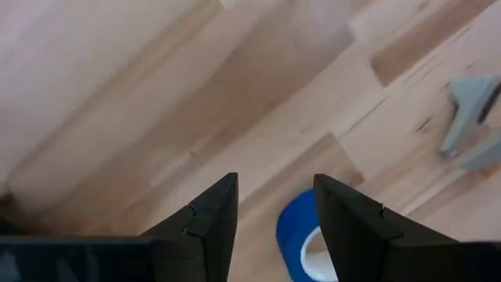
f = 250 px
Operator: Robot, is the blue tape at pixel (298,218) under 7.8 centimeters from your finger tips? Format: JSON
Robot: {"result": true}
